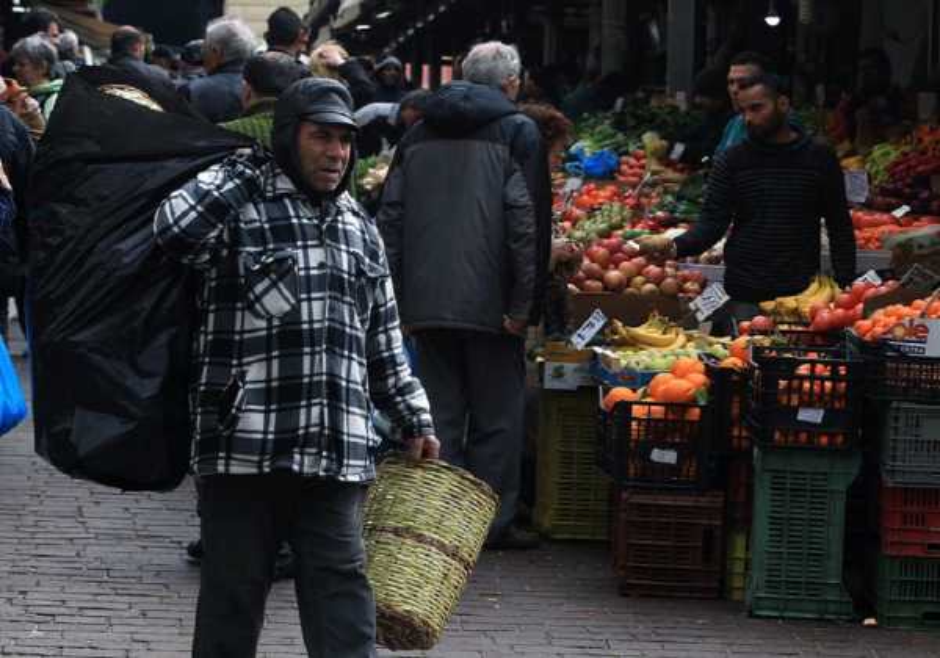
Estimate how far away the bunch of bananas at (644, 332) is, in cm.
1410.4
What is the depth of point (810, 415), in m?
11.685
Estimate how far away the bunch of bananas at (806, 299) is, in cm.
1423.7
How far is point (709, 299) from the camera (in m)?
14.225
